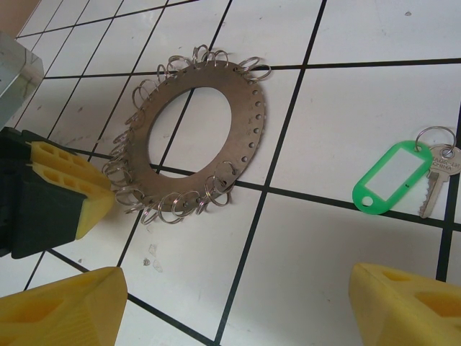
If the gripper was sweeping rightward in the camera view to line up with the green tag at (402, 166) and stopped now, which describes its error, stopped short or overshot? stopped short
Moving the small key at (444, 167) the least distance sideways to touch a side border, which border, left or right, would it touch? right
